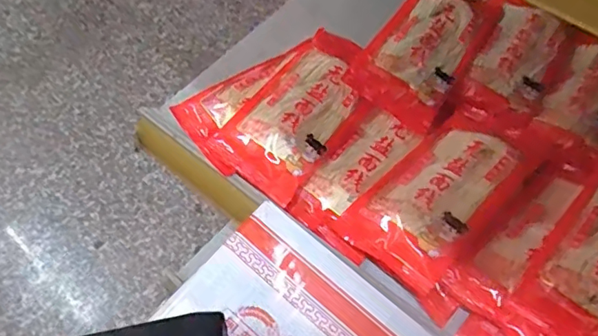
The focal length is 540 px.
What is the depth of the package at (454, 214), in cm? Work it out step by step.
Opposite edges: (515, 116), (381, 266)
Physical size ≈ 14.5 cm
Apparent size = sqrt((515 - 381)^2 + (266 - 116)^2) = 201 px
Depth = focal length * physical size / apparent size = 540 * 14.5 / 201 = 39.0 cm
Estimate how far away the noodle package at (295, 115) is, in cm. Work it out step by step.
Opposite edges: (356, 44), (245, 180)
Physical size ≈ 14.0 cm
Apparent size = sqrt((356 - 245)^2 + (180 - 44)^2) = 176 px
Depth = focal length * physical size / apparent size = 540 * 14.0 / 176 = 43.0 cm
